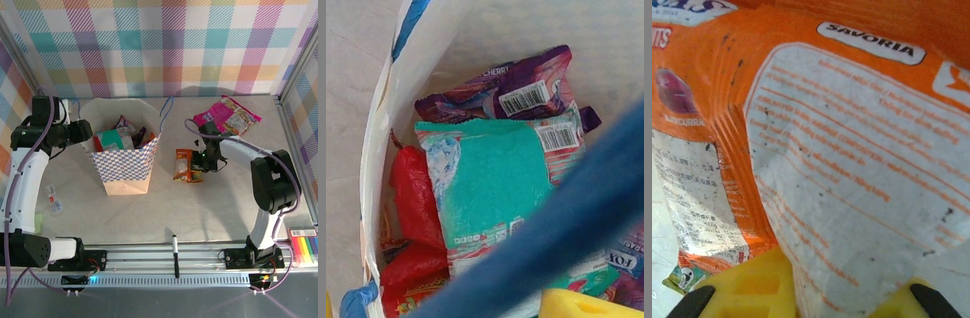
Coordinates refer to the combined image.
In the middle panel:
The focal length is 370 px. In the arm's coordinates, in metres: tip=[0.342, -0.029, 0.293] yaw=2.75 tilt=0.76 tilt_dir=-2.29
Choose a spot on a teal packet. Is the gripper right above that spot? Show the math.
Teal packet: at (490, 186)
Spot straight below the gripper: (349, 279)
Gap right in the image: about 0.070 m
Gap up in the image: about 0.058 m
Image right, in the arm's axes = (cos(yaw), sin(yaw)) = (cos(2.75), sin(2.75)) = (-0.924, 0.382)
Image up, in the arm's axes = (-sin(yaw), cos(yaw)) = (-0.382, -0.924)
Move = gap right * image right + gap up * image up = 0.070 * (-0.924, 0.382) + 0.058 * (-0.382, -0.924) = (-0.087, -0.027) m
Goal = tip + move = (0.342, -0.029) + (-0.087, -0.027) = (0.255, -0.056) m
Length of the move = sqrt((-0.087)^2 + (-0.027)^2) = 0.091 m
Lined up (within 0.02 m)? 0.091 >= 0.02, so no
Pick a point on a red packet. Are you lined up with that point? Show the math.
Red packet: at (414, 196)
Spot straight below the gripper: (349, 279)
Gap right in the image: about 0.026 m
Gap up in the image: about 0.054 m
Image right, in the arm's axes = (cos(yaw), sin(yaw)) = (cos(2.75), sin(2.75)) = (-0.924, 0.382)
Image up, in the arm's axes = (-sin(yaw), cos(yaw)) = (-0.382, -0.924)
Move = gap right * image right + gap up * image up = 0.026 * (-0.924, 0.382) + 0.054 * (-0.382, -0.924) = (-0.045, -0.040) m
Goal = tip + move = (0.342, -0.029) + (-0.045, -0.040) = (0.297, -0.069) m
Length of the move = sqrt((-0.045)^2 + (-0.040)^2) = 0.060 m
Lined up (within 0.02 m)? 0.060 >= 0.02, so no
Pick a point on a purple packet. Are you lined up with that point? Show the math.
Purple packet: at (505, 91)
Spot straight below the gripper: (349, 279)
Gap right in the image: about 0.101 m
Gap up in the image: about 0.141 m
Image right, in the arm's axes = (cos(yaw), sin(yaw)) = (cos(2.75), sin(2.75)) = (-0.924, 0.382)
Image up, in the arm's axes = (-sin(yaw), cos(yaw)) = (-0.382, -0.924)
Move = gap right * image right + gap up * image up = 0.101 * (-0.924, 0.382) + 0.141 * (-0.382, -0.924) = (-0.147, -0.092) m
Goal = tip + move = (0.342, -0.029) + (-0.147, -0.092) = (0.195, -0.121) m
Length of the move = sqrt((-0.147)^2 + (-0.092)^2) = 0.173 m
Lined up (within 0.02 m)? 0.173 >= 0.02, so no
